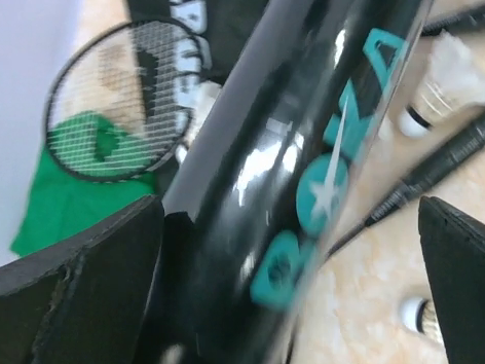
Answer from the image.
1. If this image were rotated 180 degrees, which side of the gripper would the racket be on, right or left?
right
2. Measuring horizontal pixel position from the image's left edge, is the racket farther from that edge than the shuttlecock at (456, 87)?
no
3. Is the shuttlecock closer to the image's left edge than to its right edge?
no
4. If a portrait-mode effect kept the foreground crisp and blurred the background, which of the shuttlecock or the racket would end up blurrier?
the racket
